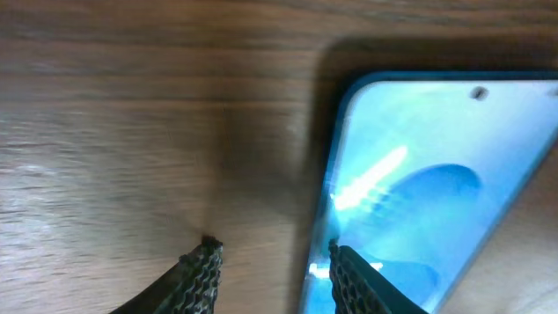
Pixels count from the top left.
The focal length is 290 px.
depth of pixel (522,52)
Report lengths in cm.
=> 8.1 centimetres.
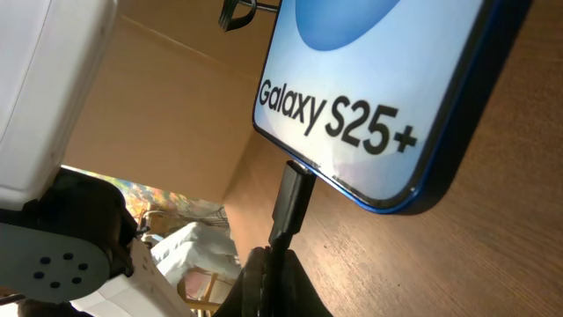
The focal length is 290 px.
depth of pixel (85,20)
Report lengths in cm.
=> 16.3 centimetres.
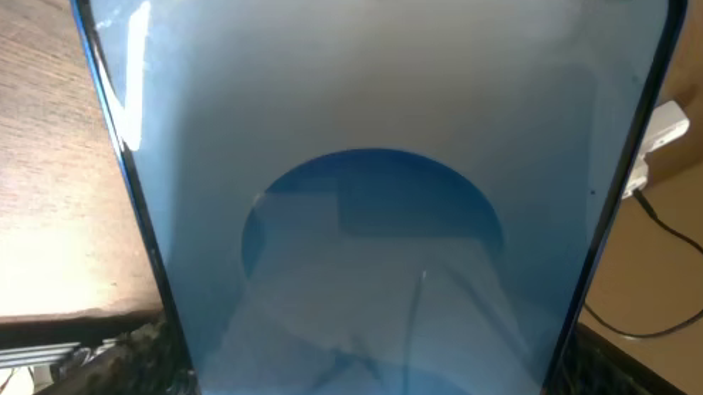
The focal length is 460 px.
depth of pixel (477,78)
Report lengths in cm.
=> 6.2 centimetres.
